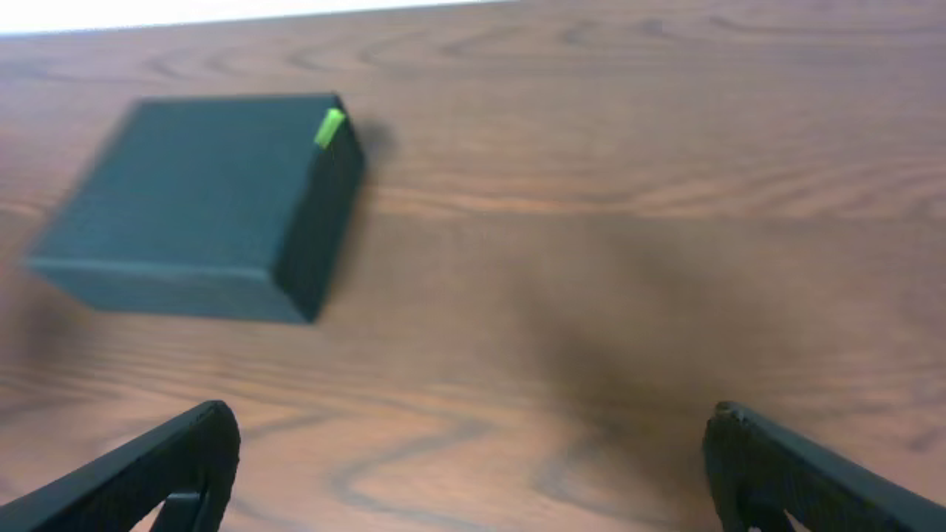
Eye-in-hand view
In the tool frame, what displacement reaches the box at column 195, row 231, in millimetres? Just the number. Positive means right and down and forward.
[-199, 51, 251]

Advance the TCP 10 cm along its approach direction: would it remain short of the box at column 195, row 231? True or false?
True.

